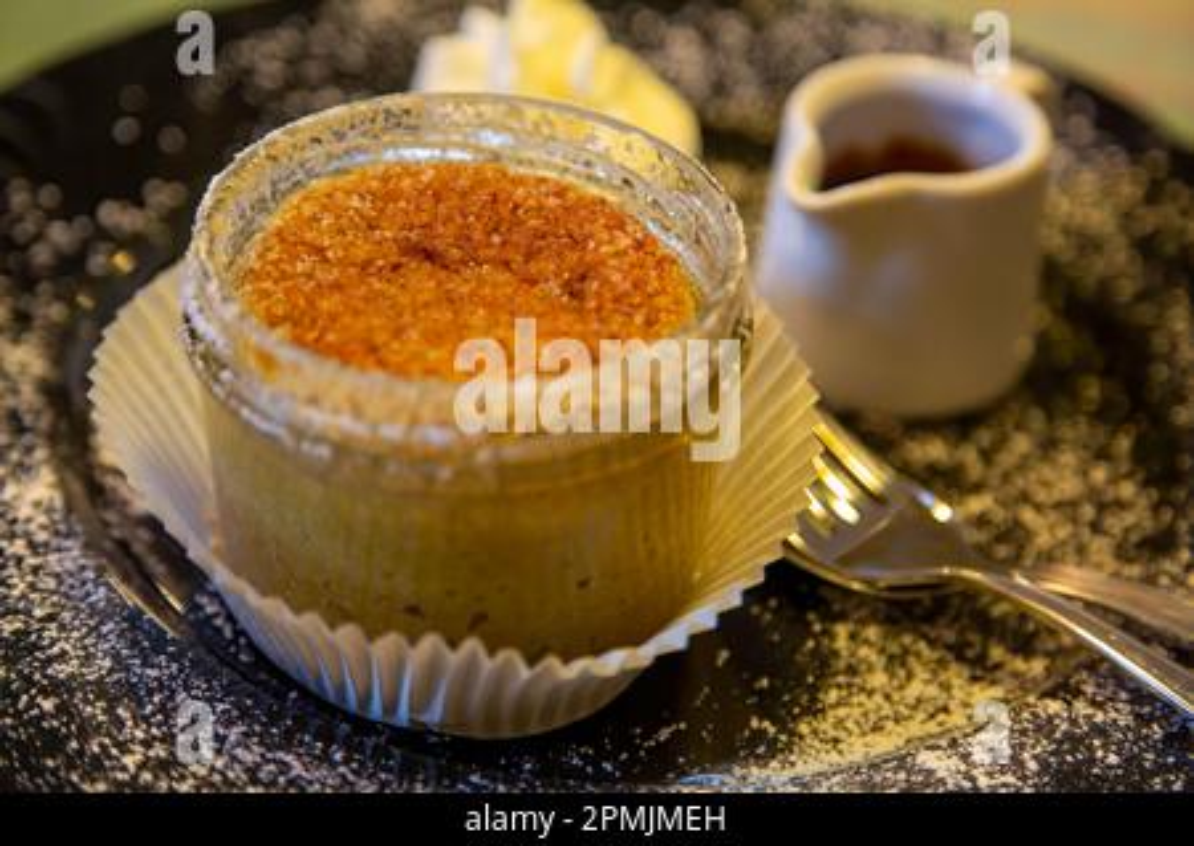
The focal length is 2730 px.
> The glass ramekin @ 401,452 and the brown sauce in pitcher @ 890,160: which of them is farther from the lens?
The brown sauce in pitcher.
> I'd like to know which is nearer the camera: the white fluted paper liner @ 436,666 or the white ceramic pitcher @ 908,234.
The white fluted paper liner.
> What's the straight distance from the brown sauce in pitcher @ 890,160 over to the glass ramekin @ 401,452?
Approx. 14.0 cm.
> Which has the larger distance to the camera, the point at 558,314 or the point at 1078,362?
The point at 1078,362.
